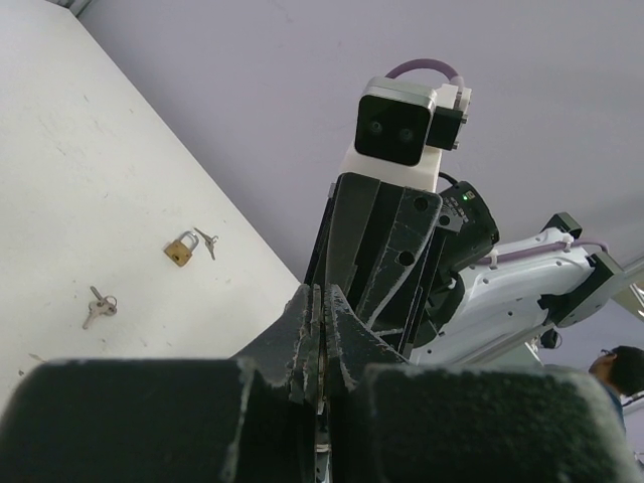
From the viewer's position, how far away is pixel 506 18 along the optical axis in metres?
0.640

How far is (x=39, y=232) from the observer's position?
0.364m

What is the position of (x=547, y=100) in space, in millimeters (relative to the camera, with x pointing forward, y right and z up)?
(667, 385, 248)

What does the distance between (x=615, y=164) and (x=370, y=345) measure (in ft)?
2.608

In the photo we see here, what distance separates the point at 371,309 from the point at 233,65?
67.3cm

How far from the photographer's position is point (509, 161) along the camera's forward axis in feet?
2.314

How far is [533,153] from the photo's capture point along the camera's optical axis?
69.5cm

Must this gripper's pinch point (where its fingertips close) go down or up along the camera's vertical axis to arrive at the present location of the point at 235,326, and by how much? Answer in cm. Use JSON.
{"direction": "down", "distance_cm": 9.0}

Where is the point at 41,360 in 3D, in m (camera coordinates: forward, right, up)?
(0.297, -0.214, -0.088)

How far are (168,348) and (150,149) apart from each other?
0.356m

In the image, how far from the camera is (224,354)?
0.471 meters

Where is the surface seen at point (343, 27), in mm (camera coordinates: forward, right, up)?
(681, 37, 378)

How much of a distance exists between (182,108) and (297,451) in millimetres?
793

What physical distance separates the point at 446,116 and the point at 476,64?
0.541 meters

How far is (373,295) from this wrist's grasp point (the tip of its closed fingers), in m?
0.044

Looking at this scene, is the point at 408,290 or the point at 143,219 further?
the point at 143,219

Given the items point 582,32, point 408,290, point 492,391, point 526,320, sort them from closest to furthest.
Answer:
point 492,391
point 408,290
point 526,320
point 582,32

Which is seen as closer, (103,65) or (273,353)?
(273,353)

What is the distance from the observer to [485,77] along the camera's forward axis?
0.672m

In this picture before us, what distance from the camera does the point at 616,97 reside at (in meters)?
0.651

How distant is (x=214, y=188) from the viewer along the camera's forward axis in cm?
72.5

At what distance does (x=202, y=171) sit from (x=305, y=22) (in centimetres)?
32.0

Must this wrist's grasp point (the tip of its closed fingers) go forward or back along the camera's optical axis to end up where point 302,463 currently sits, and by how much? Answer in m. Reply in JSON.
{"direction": "back", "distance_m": 0.079}

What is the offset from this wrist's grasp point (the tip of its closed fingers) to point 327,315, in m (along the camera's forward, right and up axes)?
(-0.041, 0.001, -0.001)

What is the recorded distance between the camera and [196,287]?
50.7 centimetres

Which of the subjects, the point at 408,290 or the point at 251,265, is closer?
the point at 408,290

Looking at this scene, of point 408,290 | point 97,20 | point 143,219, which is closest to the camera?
point 408,290
